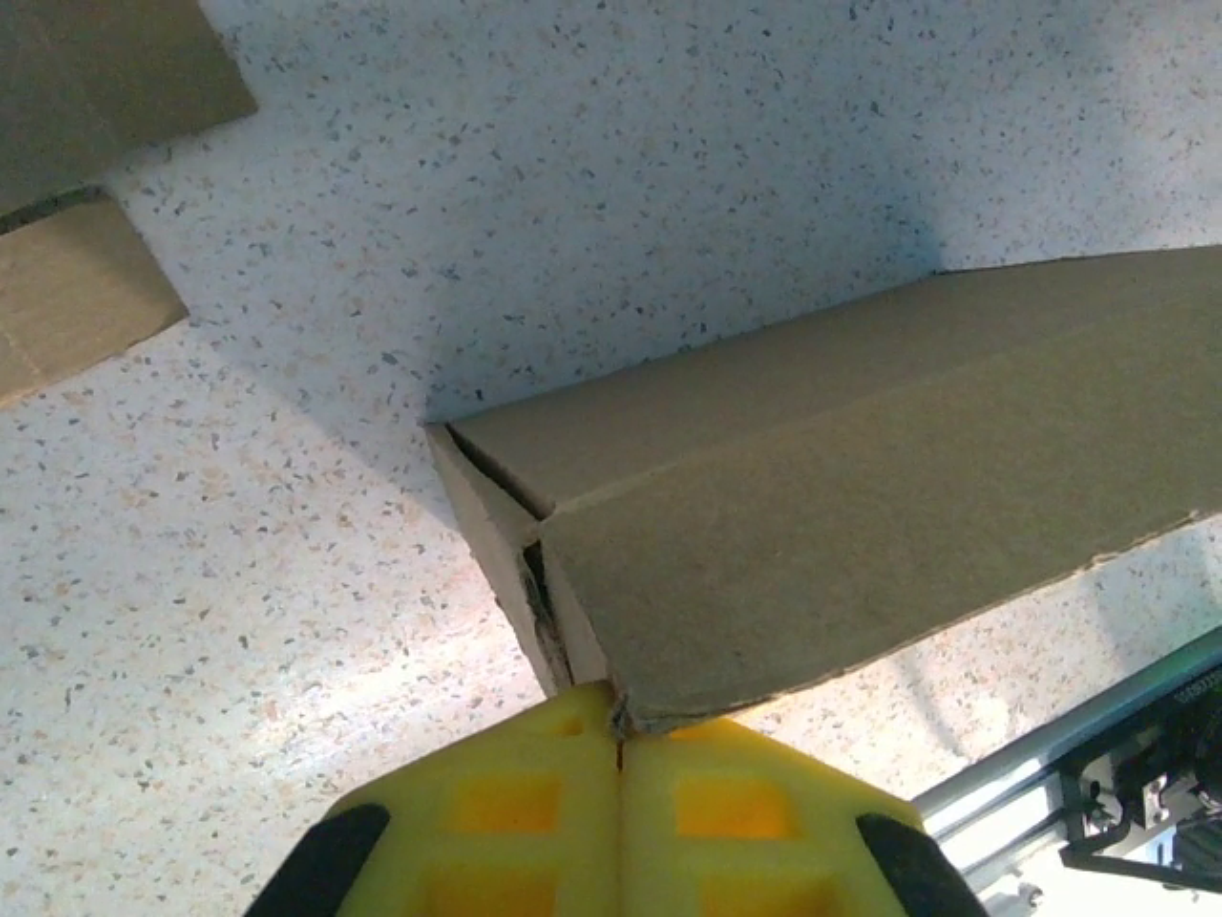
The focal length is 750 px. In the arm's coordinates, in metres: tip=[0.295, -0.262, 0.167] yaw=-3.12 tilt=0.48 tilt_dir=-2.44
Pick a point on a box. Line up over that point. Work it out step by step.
Box: pixel (111, 77)
Going straight down, the gripper lands at: (448, 492)
Error right in the picture ≈ -0.076 m
Error up in the picture ≈ 0.110 m
Picture right, in the arm's axes = (cos(yaw), sin(yaw)) = (cos(-3.12), sin(-3.12)) = (-1.000, -0.022)
Picture up, in the arm's axes = (-sin(yaw), cos(yaw)) = (0.022, -1.000)
Move = error right × picture right + error up × picture up = -0.076 × (-1.000, -0.022) + 0.110 × (0.022, -1.000) = (0.078, -0.108) m
Goal = tip + move = (0.295, -0.262) + (0.078, -0.108) = (0.373, -0.370) m
Distance to move = √(0.078² + (-0.108)²) = 0.133 m
Lined up before moving (within 0.02 m)? 0.133 ≥ 0.02, so no
